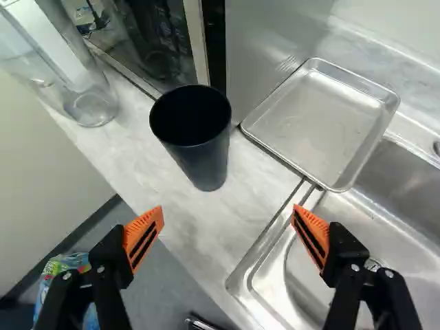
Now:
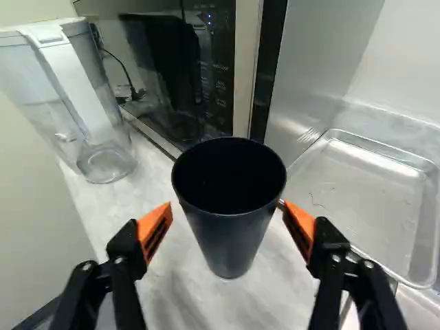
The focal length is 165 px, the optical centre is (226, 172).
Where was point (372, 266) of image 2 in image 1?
on the gripper
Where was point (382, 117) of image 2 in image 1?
[362, 45]
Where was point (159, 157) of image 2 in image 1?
[140, 98]
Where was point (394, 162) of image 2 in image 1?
[362, 94]
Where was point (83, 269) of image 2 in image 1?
on the gripper
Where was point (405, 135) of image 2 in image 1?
[379, 65]
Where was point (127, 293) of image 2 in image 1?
on the gripper
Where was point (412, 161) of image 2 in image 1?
[378, 93]
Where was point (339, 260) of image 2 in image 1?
on the gripper
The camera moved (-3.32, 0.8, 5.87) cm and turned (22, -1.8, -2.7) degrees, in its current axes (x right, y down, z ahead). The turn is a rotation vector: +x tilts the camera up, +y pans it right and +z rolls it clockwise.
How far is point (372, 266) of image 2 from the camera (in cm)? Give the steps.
In image 1: it moves with the camera, so can't triangulate
Depth by eye ≈ 10.3 cm
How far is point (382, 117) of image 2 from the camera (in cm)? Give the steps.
In image 1: (362, 45)
Lens distortion: small
With the camera's turn undone = (362, 45) rotated by (-22, 1.8, 2.7) degrees = (350, 129)
Shift in x = 350 - 382 = -32 px
Pixels from centre = 350 - 226 = 124 px
Depth = (focal length × move right - pixels from centre × move ahead) / shift = (165 × (-3.32) - 124 × 5.87) / (-32) = (-547.8 - 727.88) / (-32) = -1275.68 / (-32) = 39.9 cm
